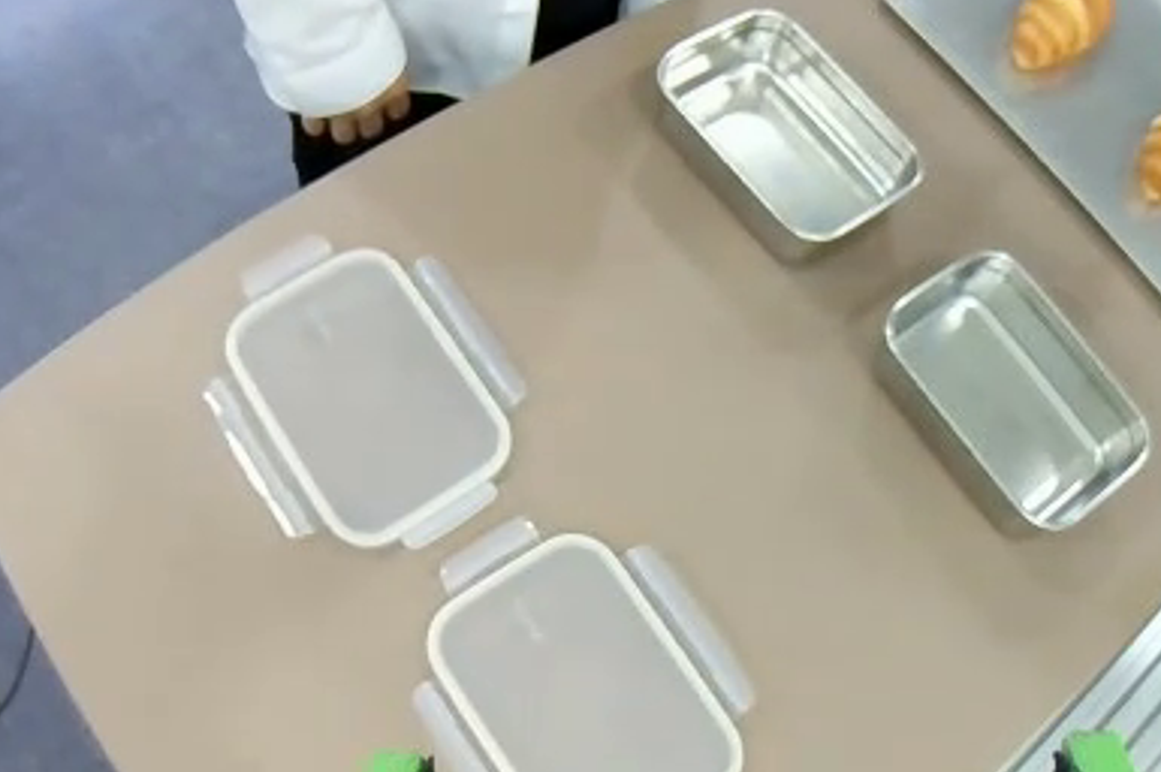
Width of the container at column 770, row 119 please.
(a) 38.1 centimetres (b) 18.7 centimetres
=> (b)
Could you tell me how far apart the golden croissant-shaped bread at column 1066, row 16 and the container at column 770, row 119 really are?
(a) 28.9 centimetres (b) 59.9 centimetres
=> (a)
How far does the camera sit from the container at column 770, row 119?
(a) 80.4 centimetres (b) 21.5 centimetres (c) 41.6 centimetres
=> (a)
